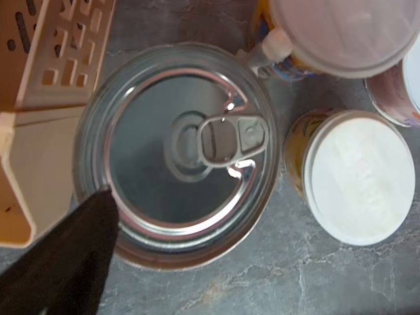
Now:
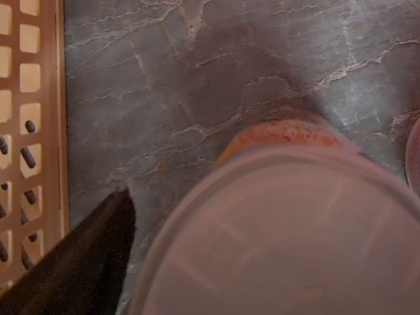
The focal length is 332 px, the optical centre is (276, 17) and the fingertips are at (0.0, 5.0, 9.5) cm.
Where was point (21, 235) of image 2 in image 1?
[94, 4]
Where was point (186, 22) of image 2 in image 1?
out of view
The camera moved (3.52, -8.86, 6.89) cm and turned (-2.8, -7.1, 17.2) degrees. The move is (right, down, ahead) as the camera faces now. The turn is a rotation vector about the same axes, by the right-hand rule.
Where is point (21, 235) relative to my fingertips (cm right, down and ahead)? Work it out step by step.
Match in image 1: (94, 4)
Lens distortion: small
Without the rotation = (94, 4) rotated by (2.8, 7.1, -17.2) degrees = (146, 35)
Disparity in y = 35 - 235 = -200 px
Pixels from centre = 35 - 17 = 18 px
Depth = (focal length * move down - pixels from centre * move ahead) / disparity = (332 * (-8.86) - 18 * 6.89) / (-200) = (-2941.52 - 124.02) / (-200) = -3065.54 / (-200) = 15.3 cm
Right of the camera ≈ -11.8 cm
Down from the camera ≈ 9.4 cm
From the fingertips = (right, down, depth) - fingertips = (-11.8, 9.4, 15.3) - (0.0, 5.0, 9.5) = (-11.8, 4.4, 5.8) cm
Between the fingers? no
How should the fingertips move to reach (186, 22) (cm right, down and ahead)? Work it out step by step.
Match in image 1: out of view, so can't triangulate
Depth by eye ≈ 21.6 cm
Right of the camera = (x - centre x) * depth / focal length = (186 - 276) * 21.6 / 332 = -5.9 cm
Down from the camera = (y - centre y) * depth / focal length = (22 - 17) * 21.6 / 332 = 0.3 cm
From the fingertips = (right, down, depth) - fingertips = (-5.9, 0.3, 21.6) - (0.0, 5.0, 9.5) = (-5.9, -4.7, 12.1) cm
Between the fingers? no
